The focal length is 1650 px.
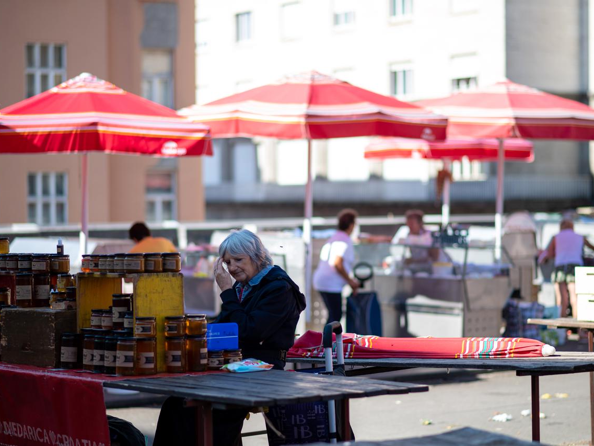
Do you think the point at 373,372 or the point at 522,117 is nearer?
the point at 373,372

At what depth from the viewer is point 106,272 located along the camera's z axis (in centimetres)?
916

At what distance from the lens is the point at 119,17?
42665 mm

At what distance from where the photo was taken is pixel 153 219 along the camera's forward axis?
45.3 metres

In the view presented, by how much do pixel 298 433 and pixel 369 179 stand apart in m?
67.6

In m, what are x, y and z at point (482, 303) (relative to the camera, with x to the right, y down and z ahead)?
(2.31, 1.00, 20.53)

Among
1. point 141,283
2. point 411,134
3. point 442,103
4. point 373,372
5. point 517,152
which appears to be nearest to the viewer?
point 141,283

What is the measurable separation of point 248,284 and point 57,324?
4.23ft

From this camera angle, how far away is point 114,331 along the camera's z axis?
348 inches

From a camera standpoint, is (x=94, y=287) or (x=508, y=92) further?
(x=508, y=92)

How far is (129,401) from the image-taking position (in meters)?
16.6

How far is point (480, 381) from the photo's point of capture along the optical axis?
62.6 feet

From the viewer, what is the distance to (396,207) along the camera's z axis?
75.5m

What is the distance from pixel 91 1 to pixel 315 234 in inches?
703

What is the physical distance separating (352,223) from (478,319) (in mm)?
2062

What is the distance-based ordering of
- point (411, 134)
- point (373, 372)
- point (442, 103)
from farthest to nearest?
point (442, 103) → point (411, 134) → point (373, 372)

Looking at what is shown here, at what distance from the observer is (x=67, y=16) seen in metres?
40.9

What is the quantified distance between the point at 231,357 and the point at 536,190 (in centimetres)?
6415

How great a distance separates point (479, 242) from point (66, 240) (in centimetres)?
700

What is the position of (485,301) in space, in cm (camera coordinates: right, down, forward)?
(234, 98, 2059)

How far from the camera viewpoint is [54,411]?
29.1ft

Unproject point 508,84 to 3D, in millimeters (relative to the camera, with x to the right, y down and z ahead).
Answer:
(2953, -1937, 23123)
